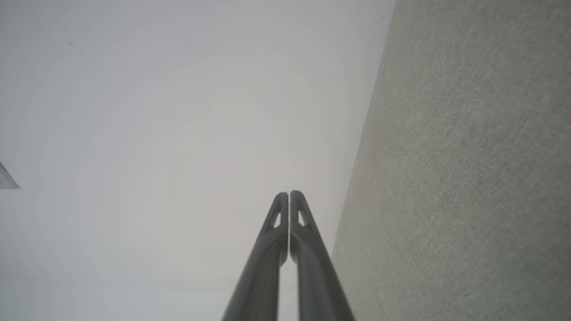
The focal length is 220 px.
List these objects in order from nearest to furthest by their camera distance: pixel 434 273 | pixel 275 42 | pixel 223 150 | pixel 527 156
pixel 527 156 < pixel 434 273 < pixel 275 42 < pixel 223 150

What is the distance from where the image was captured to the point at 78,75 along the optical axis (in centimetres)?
46.5

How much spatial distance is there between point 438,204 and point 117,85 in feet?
2.036

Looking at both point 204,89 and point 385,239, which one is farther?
point 204,89

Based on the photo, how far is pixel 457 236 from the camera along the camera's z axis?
164 millimetres

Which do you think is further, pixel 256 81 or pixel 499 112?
pixel 256 81

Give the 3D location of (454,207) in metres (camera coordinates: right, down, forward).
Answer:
(0.131, 0.038, 0.167)

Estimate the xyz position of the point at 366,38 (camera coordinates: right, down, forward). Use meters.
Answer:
(0.179, -0.267, 0.477)

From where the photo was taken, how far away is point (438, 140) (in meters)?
0.188

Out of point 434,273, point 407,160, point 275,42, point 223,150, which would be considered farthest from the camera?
point 223,150

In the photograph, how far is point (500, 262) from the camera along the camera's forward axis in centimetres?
13.0

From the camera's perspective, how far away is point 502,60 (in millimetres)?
130

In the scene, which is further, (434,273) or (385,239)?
(385,239)

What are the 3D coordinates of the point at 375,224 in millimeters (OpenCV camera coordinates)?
(127, 92, 307)

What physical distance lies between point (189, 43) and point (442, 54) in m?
0.458

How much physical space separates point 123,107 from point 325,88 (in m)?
0.473

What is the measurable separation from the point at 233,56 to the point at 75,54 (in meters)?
0.336

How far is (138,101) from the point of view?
499mm

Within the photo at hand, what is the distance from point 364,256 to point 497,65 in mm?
303

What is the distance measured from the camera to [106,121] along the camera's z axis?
0.514m

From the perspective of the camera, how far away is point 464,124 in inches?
6.27

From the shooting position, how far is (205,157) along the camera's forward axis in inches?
22.56

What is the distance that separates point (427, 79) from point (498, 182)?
4.63 inches
